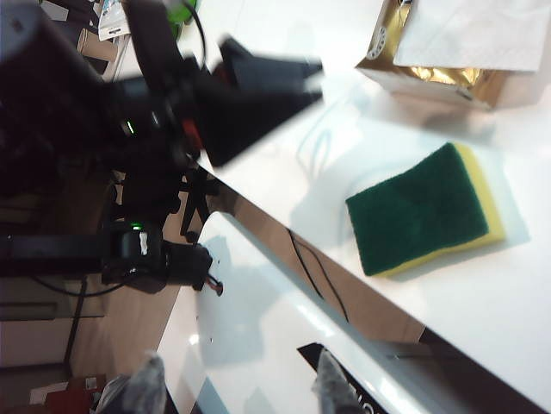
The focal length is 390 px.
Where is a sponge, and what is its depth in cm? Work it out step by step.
Position in the image: (433, 210)
Endpoints: (354, 229), (487, 187)
Size in pixels = √((487 − 354)² + (229 − 187)²) = 139 px
True size ≈ 10.3 cm
Depth = focal length × true size ÷ size in pixels = 390 × 10.3 ÷ 139 = 28.9 cm
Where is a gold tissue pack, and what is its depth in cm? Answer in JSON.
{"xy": [475, 86], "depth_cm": 25.2}
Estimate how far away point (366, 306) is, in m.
1.306
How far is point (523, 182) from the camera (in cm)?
26.0
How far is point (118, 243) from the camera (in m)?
0.483
